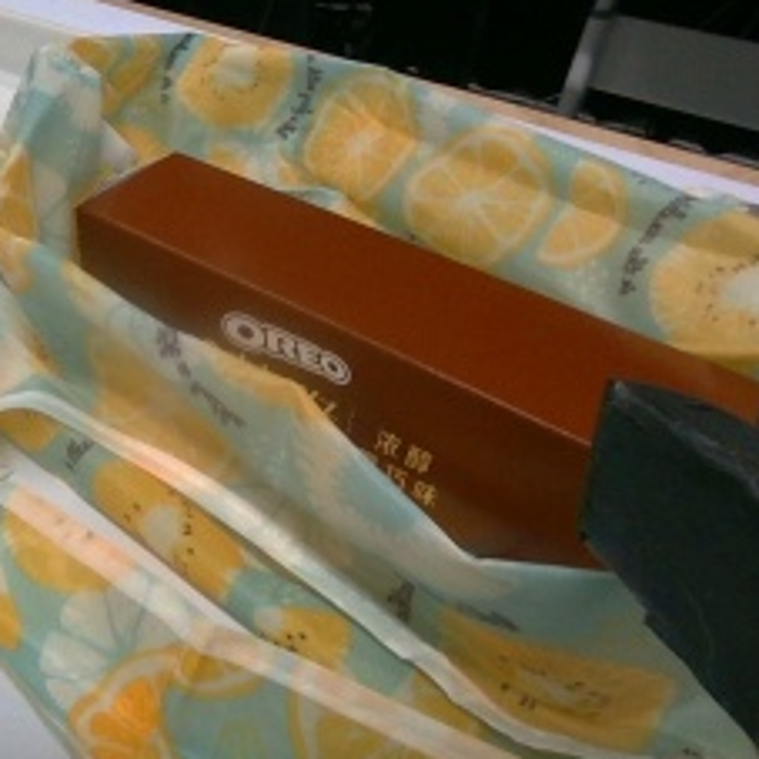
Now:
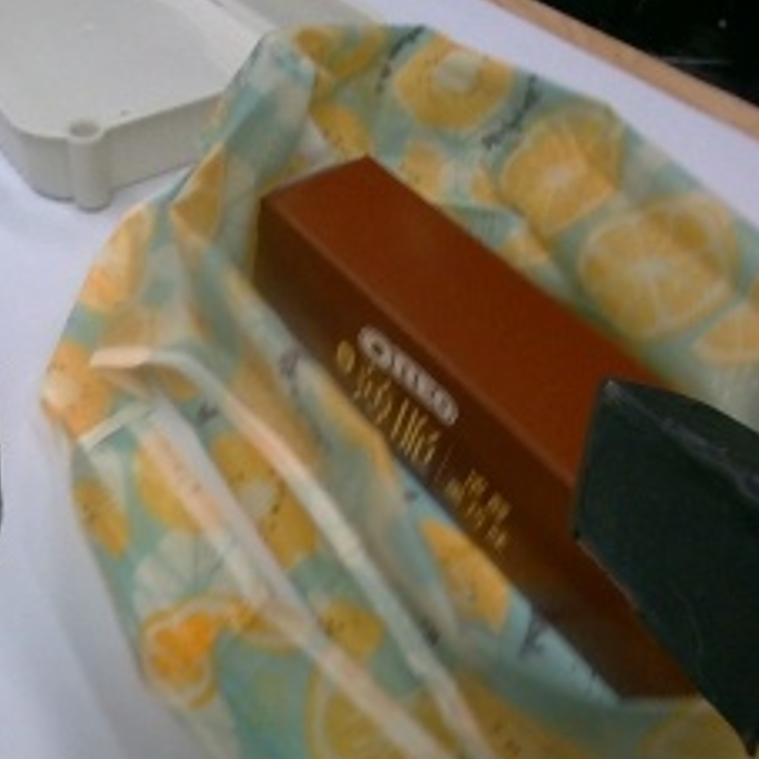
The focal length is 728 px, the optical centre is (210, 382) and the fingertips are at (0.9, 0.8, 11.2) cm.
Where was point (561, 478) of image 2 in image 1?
[493, 402]
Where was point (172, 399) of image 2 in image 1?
[28, 453]
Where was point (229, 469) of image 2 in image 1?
[119, 506]
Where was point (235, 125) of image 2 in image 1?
[31, 127]
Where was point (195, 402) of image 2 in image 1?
[60, 443]
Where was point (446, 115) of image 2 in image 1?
[236, 112]
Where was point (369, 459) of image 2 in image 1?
[293, 413]
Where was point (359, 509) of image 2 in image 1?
[293, 481]
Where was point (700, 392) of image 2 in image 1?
[559, 294]
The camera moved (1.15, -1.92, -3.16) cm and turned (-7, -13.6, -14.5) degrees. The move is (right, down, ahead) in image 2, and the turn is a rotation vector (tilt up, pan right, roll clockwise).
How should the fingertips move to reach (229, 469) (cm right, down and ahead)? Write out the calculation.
In image 1: (119, 506)
Lens distortion: small
With the camera's turn undone = (119, 506) rotated by (7, 13.6, 14.5) degrees = (274, 412)
Parallax in y = 412 - 469 = -57 px
Pixels from centre = 412 - 382 = 30 px
Depth = (focal length * move down - pixels from centre * move ahead) / parallax = (728 * (-1.92) - 30 * (-3.16)) / (-57) = (-1397.76 - (-94.8)) / (-57) = -1302.96 / (-57) = 22.9 cm
Right of the camera = (x - centre x) * depth / focal length = (229 - 210) * 22.9 / 728 = 0.6 cm
Down from the camera = (y - centre y) * depth / focal length = (469 - 382) * 22.9 / 728 = 2.7 cm
Offset = (right, down, depth) - fingertips = (0.6, 2.7, 22.9) - (0.9, 0.8, 11.2) = (-0.3, 1.9, 11.7) cm
Between the fingers? no
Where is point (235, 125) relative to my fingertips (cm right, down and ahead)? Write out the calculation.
In image 1: (31, 127)
Lens distortion: small
With the camera's turn undone = (31, 127) rotated by (7, 13.6, 14.5) degrees = (284, 12)
Parallax in y = 12 - 125 = -113 px
Pixels from centre = 12 - 382 = -370 px
Depth = (focal length * move down - pixels from centre * move ahead) / parallax = (728 * (-1.92) - (-370) * (-3.16)) / (-113) = (-1397.76 - 1169.2) / (-113) = -2566.96 / (-113) = 22.7 cm
Right of the camera = (x - centre x) * depth / focal length = (235 - 210) * 22.7 / 728 = 0.8 cm
Down from the camera = (y - centre y) * depth / focal length = (125 - 382) * 22.7 / 728 = -8.0 cm
Offset = (right, down, depth) - fingertips = (0.8, -8.0, 22.7) - (0.9, 0.8, 11.2) = (-0.1, -8.8, 11.5) cm
Between the fingers? no
